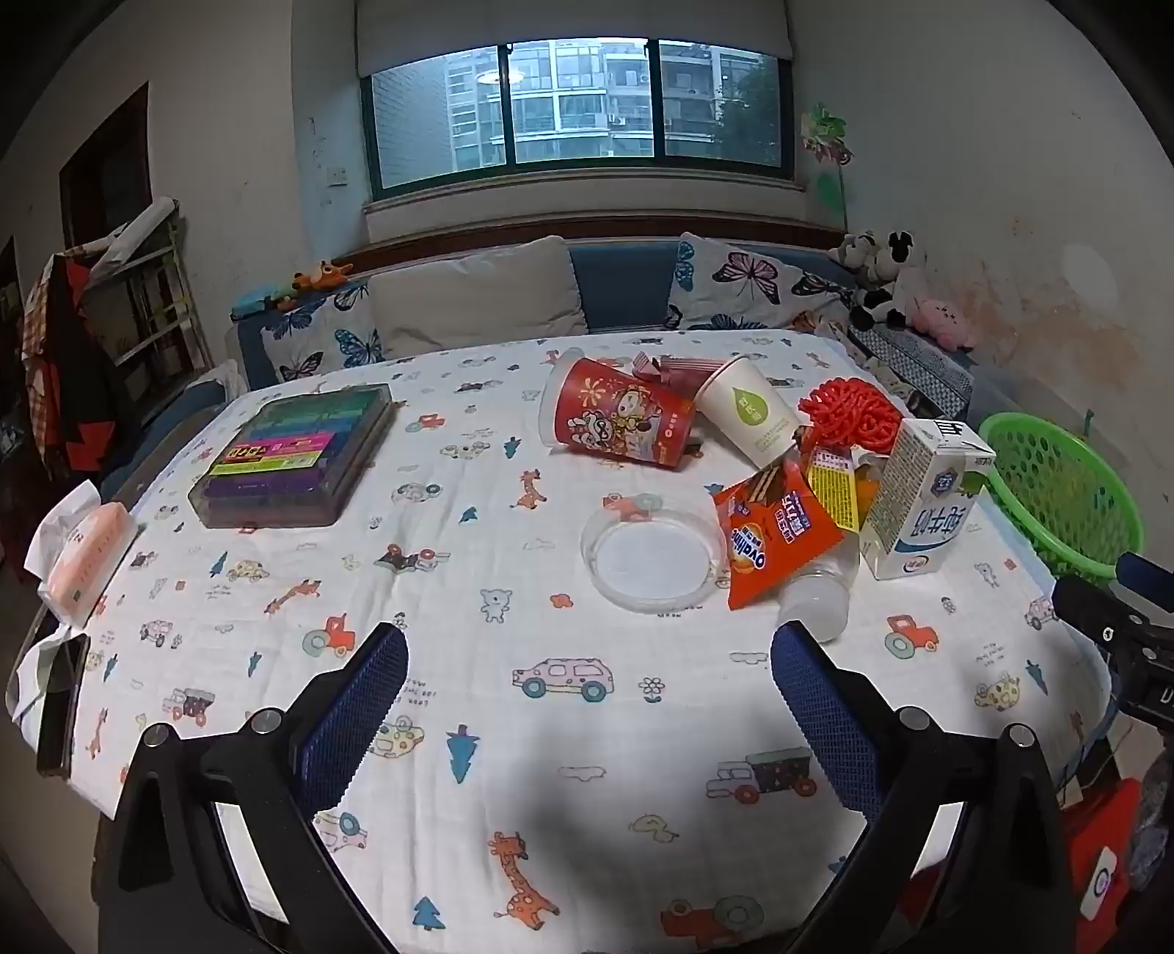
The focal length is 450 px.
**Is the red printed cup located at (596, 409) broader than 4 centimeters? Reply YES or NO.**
YES

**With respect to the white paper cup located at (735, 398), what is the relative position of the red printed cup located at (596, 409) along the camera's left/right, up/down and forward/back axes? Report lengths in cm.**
10.9 centimeters to the left, 0.8 centimeters down, 1.5 centimeters forward

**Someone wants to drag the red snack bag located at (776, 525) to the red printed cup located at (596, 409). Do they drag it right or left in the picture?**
left

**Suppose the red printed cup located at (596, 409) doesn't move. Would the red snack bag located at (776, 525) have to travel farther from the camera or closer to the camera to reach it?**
farther

